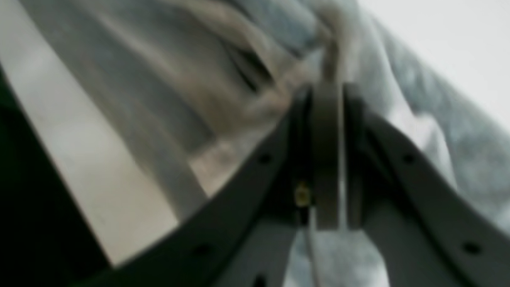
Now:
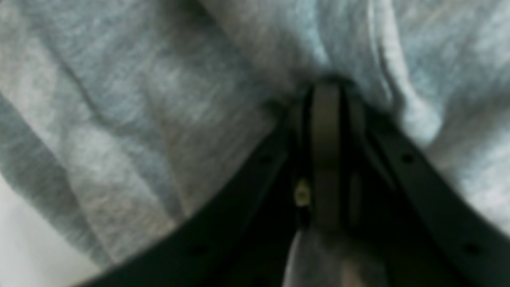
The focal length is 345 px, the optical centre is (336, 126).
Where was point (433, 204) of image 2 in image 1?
on the gripper
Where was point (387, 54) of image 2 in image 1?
moved
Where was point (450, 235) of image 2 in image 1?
on the gripper
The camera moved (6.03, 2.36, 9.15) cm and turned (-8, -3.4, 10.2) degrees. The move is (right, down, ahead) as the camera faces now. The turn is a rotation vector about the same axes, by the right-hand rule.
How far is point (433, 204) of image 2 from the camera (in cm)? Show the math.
Same point in image 1: it moves with the camera, so can't triangulate
Estimated depth ≈ 6.8 cm
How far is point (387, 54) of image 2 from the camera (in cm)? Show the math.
Same point in image 1: it moved, so can't triangulate
Estimated depth ≈ 9.9 cm
